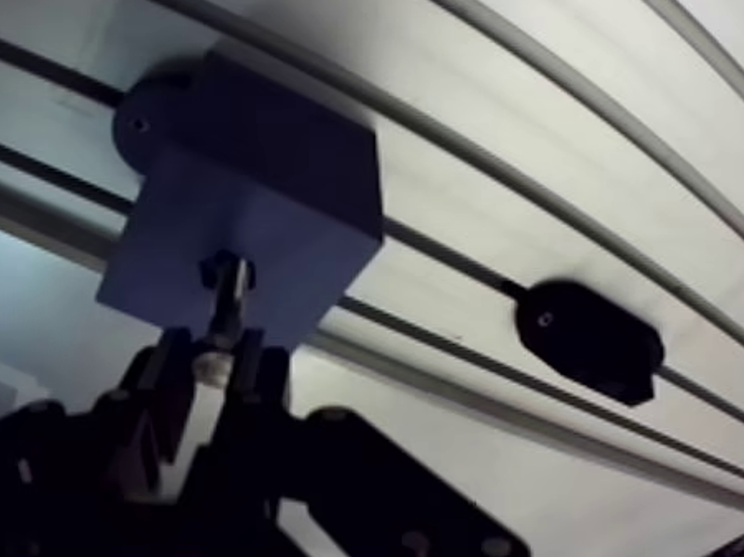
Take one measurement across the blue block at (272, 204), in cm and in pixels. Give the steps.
Real size ≈ 7.5 cm
Endpoints: (144, 182), (381, 224)
Size in the image = sqrt((381 - 144)^2 + (224 - 182)^2) = 241 px
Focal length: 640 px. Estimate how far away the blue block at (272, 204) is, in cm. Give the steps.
Distance from the camera = focal length * real size / size in the image = 640 * 7.5 / 241 = 19.9 cm
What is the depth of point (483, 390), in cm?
36.0
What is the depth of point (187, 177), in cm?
18.1
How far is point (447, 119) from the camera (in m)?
0.240
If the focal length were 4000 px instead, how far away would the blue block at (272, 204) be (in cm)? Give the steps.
Distance from the camera = focal length * real size / size in the image = 4000 * 7.5 / 241 = 124.5 cm
